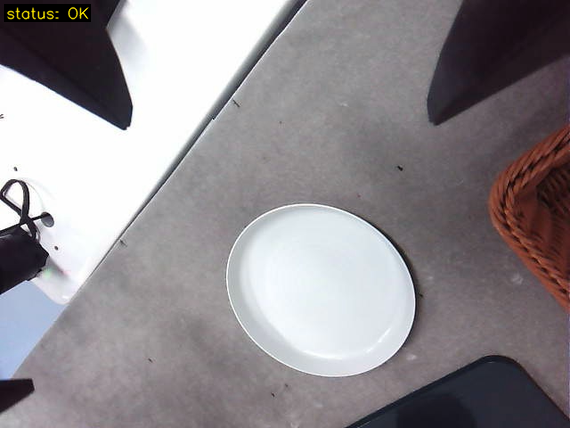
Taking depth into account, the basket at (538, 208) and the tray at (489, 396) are 0.194 m apart.
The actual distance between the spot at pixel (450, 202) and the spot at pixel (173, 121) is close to 0.270 m.
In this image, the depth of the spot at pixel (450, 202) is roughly 0.344 m.
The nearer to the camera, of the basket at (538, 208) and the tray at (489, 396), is the basket.
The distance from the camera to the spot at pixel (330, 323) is 0.416 m.
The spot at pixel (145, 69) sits 0.394 m from the camera.
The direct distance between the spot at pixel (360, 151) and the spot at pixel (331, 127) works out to 0.033 m.
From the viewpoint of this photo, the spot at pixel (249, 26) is 0.351 m away.
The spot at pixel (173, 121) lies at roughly 0.404 m from the camera.
